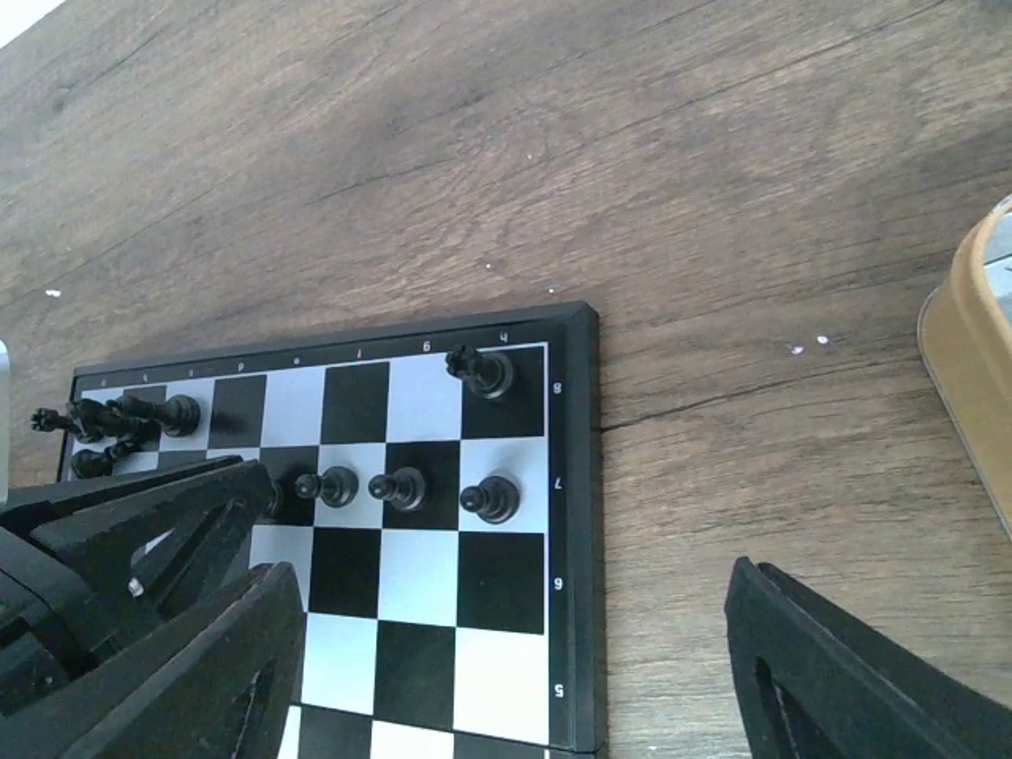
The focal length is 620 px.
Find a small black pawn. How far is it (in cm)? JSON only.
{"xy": [402, 489], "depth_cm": 21.4}
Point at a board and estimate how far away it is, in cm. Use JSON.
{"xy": [454, 625], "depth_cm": 20.7}
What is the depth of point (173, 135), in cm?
35.8
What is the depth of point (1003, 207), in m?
0.13
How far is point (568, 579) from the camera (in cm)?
19.5
